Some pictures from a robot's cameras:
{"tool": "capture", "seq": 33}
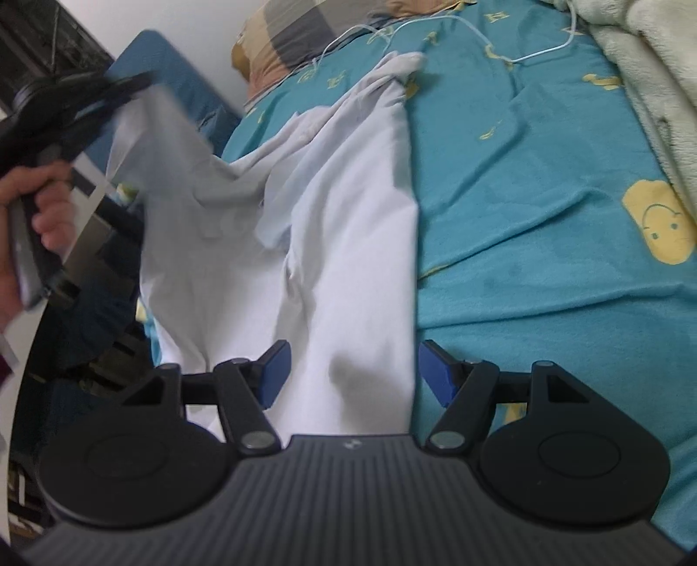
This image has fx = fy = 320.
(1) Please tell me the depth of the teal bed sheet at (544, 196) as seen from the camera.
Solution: 0.198 m.
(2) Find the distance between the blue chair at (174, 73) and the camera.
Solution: 0.969 m.
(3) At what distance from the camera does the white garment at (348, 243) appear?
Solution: 0.239 m.
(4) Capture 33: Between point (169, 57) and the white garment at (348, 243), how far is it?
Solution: 1.300 m.
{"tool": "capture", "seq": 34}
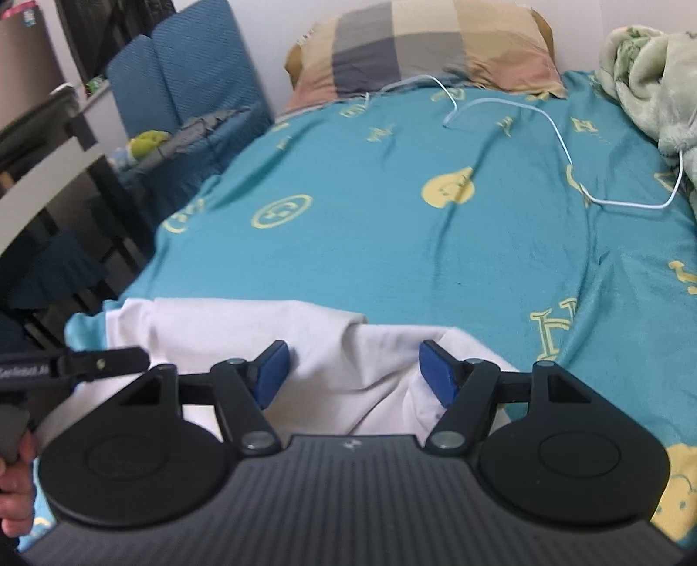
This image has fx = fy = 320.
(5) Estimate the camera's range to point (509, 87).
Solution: 0.570 m.
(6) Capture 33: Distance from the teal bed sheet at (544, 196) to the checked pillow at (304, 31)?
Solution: 0.848 m.
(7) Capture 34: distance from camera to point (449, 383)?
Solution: 0.098 m.
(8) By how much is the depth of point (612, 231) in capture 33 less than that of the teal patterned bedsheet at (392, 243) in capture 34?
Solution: 0.123 m.
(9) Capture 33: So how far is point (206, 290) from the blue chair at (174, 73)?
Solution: 1.210 m.
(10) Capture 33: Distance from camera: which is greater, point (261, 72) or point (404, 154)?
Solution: Point (261, 72).
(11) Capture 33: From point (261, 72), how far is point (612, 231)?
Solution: 0.956 m.
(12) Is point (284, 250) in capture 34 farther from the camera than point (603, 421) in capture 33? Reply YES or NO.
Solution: YES.
